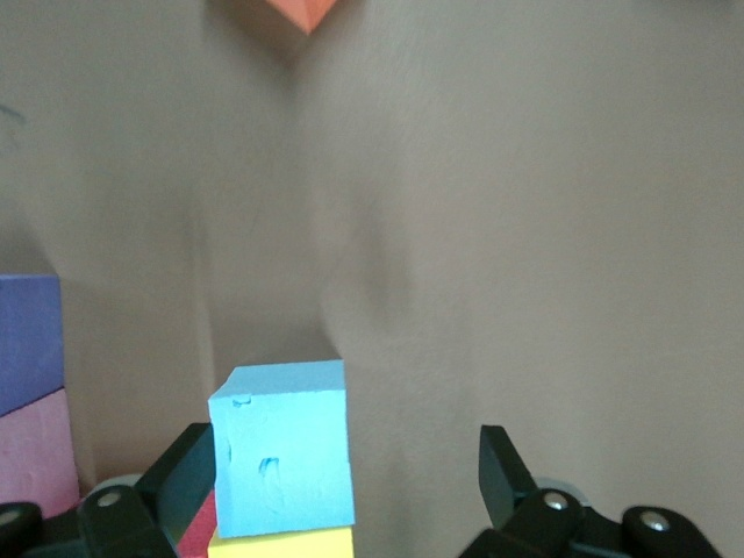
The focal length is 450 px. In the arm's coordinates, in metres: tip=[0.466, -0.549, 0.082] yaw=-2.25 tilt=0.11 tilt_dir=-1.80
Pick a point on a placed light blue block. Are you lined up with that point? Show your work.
Placed light blue block: pixel (281, 448)
Where the gripper would land: (346, 448)
Offset right in the image ~ -0.024 m
Offset up in the image ~ 0.003 m
Image right, in the arm's axes = (cos(yaw), sin(yaw)) = (cos(-2.25), sin(-2.25)) = (-0.628, -0.778)
Image up, in the arm's axes = (-sin(yaw), cos(yaw)) = (0.778, -0.628)
Move = offset right * image right + offset up * image up = -0.024 * (-0.628, -0.778) + 0.003 * (0.778, -0.628) = (0.017, 0.017) m
New position = tip + move = (0.466, -0.549) + (0.017, 0.017) = (0.483, -0.532) m
Distance to move = sqrt(0.017**2 + 0.017**2) = 0.024 m
Lined up (within 0.02 m)? 0.024 >= 0.02, so no
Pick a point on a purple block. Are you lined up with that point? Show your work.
Purple block: pixel (24, 344)
Where the gripper would land: (346, 448)
Offset right in the image ~ -0.146 m
Offset up in the image ~ 0.036 m
Image right, in the arm's axes = (cos(yaw), sin(yaw)) = (cos(-2.25), sin(-2.25)) = (-0.628, -0.778)
Image up, in the arm's axes = (-sin(yaw), cos(yaw)) = (0.778, -0.628)
Move = offset right * image right + offset up * image up = -0.146 * (-0.628, -0.778) + 0.036 * (0.778, -0.628) = (0.120, 0.091) m
New position = tip + move = (0.466, -0.549) + (0.120, 0.091) = (0.586, -0.458) m
Distance to move = sqrt(0.120**2 + 0.091**2) = 0.151 m
Lined up (within 0.02 m)? 0.151 >= 0.02, so no
